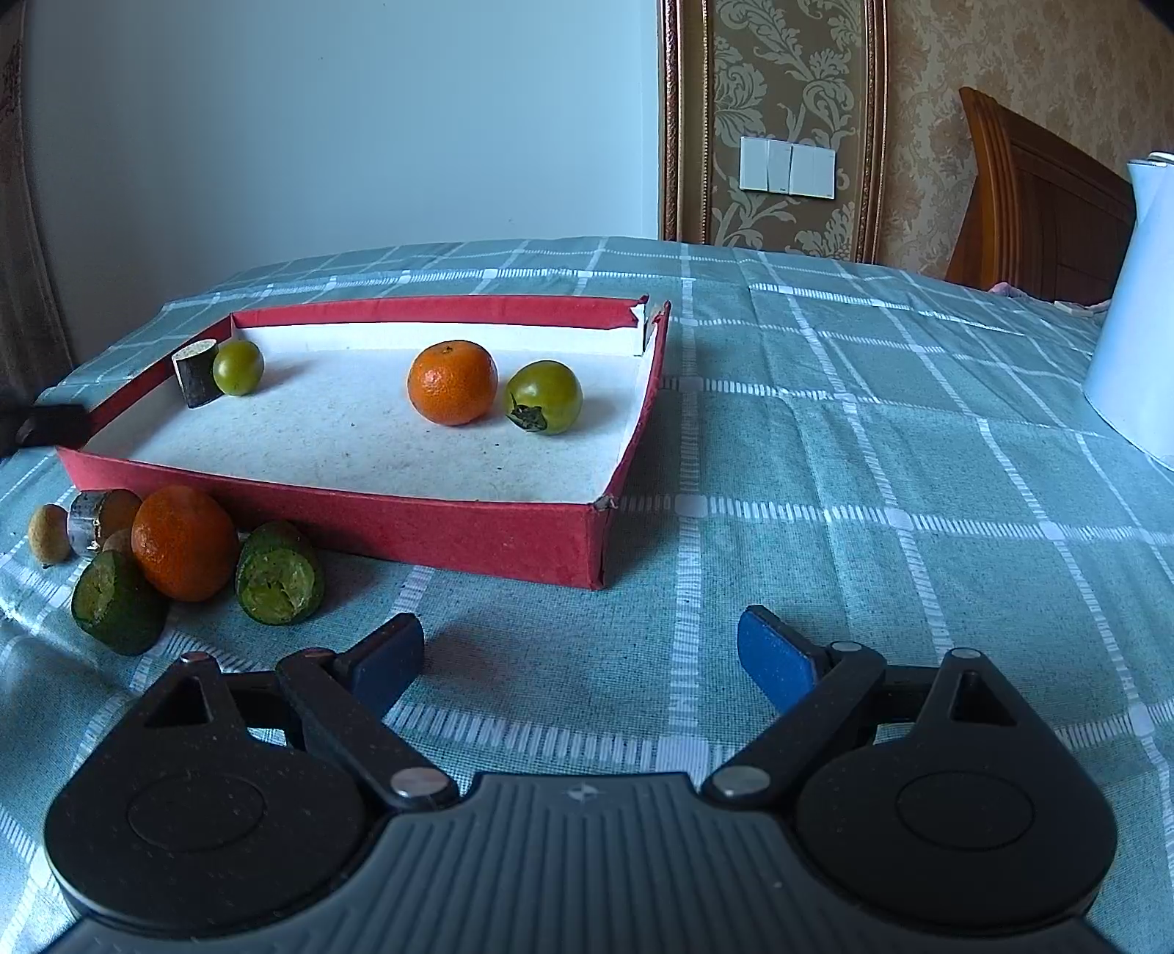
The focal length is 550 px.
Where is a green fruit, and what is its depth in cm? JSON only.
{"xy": [544, 395], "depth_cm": 22.9}
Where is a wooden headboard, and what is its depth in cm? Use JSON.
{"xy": [1012, 223], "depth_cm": 69.5}
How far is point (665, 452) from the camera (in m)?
0.234
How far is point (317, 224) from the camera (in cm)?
76.0
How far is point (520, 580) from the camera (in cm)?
17.7
